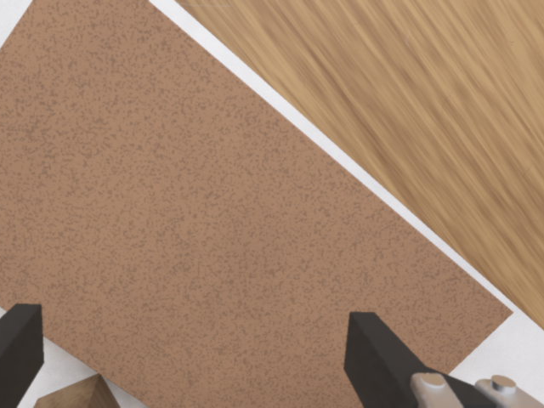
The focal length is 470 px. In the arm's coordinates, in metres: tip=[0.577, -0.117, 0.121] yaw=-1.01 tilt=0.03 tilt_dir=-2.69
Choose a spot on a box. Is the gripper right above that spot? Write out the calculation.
Box: pixel (173, 220)
Spot straight below the gripper: (199, 254)
Error right in the image ≈ -0.011 m
Error up in the image ≈ 0.015 m
Image right, in the arm's axes = (cos(yaw), sin(yaw)) = (cos(-1.01), sin(-1.01)) = (0.532, -0.847)
Image up, in the arm's axes = (-sin(yaw), cos(yaw)) = (0.847, 0.532)
Move = error right × image right + error up × image up = -0.011 × (0.532, -0.847) + 0.015 × (0.847, 0.532) = (0.007, 0.017) m
New position = tip + move = (0.577, -0.117) + (0.007, 0.017) = (0.584, -0.100) m
Length of the move = √(0.007² + 0.017²) = 0.018 m
Lined up (within 0.02 m)? 0.018 < 0.02, so yes
